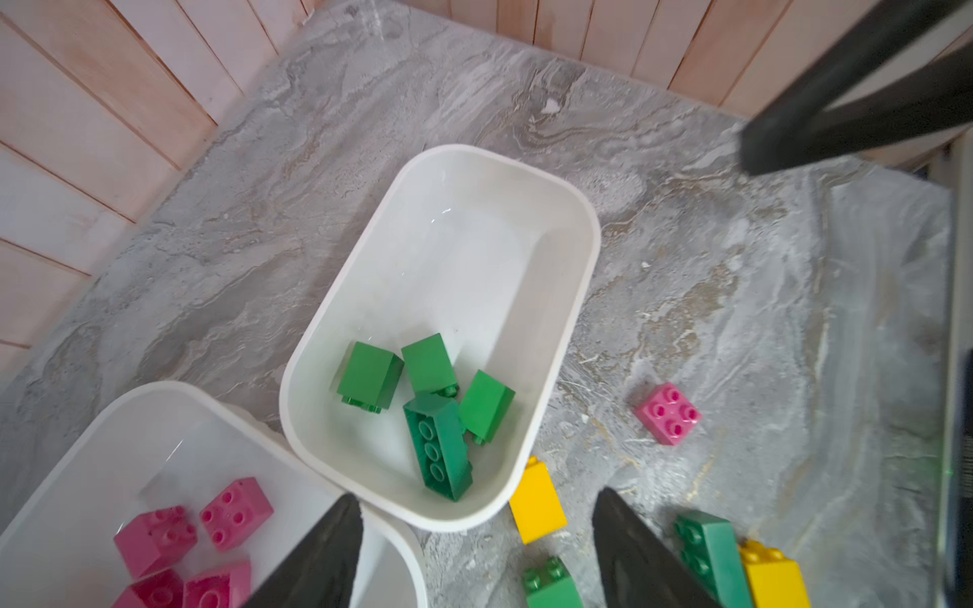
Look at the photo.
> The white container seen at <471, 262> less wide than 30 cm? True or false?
True.
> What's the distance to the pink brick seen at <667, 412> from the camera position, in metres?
Around 0.254 m.
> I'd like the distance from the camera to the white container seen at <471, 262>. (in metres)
Around 0.313 m.
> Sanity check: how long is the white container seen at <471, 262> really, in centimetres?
Around 24.6 cm.
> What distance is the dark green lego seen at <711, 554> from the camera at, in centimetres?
Around 21.7 cm.
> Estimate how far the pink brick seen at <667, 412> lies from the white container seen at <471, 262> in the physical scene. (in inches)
Around 7.7 in.
